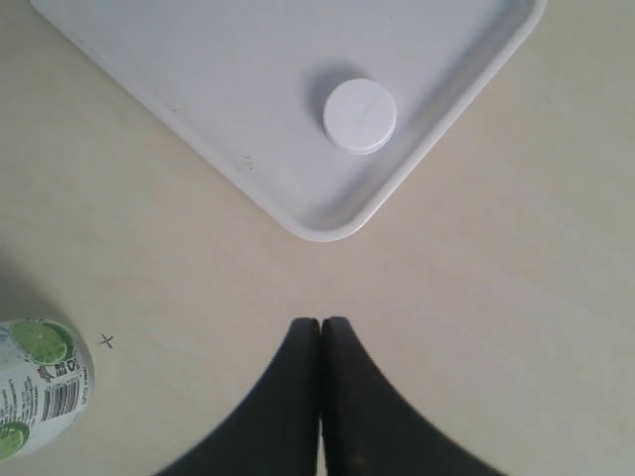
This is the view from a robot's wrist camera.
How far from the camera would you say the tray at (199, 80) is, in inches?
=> 11.5 inches
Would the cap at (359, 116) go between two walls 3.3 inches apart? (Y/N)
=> Y
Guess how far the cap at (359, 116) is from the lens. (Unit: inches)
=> 10.6 inches
